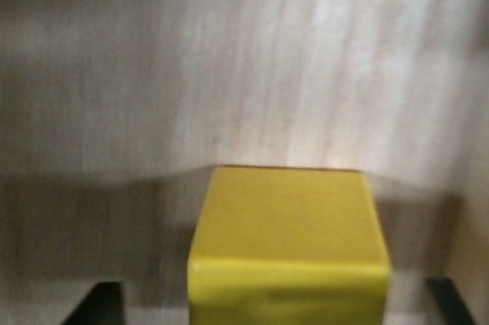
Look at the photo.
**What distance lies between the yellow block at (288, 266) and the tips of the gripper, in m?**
Approx. 0.038 m.

